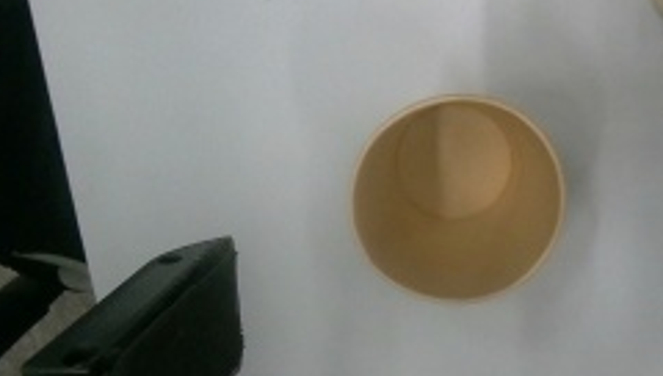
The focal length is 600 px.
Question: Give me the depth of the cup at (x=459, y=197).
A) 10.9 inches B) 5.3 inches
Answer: A

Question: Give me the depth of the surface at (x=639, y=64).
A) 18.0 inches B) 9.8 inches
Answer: B

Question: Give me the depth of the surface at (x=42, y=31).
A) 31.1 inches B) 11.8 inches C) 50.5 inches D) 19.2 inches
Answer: B

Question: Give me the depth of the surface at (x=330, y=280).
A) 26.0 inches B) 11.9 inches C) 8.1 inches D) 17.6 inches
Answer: B

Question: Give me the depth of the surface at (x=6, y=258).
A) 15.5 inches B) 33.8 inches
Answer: A

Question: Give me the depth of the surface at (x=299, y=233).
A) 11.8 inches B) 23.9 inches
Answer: A

